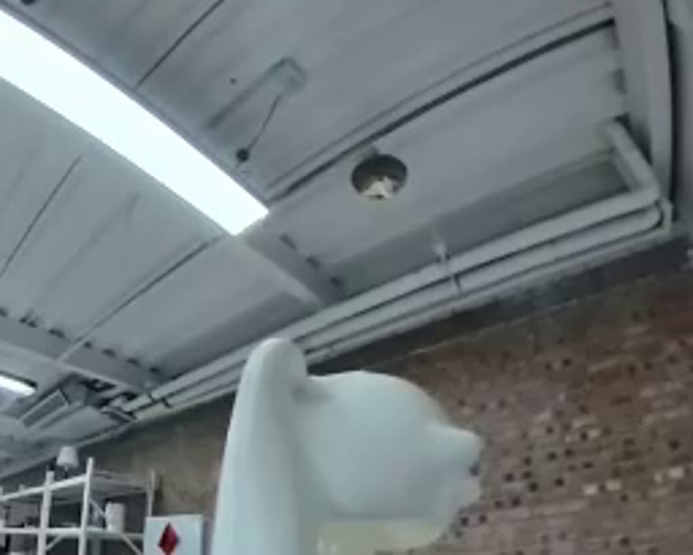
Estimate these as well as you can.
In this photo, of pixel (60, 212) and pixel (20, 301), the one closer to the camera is pixel (60, 212).
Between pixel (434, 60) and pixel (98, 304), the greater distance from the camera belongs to pixel (98, 304).
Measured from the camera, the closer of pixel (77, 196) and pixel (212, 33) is pixel (212, 33).
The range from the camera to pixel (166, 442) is 291 centimeters.
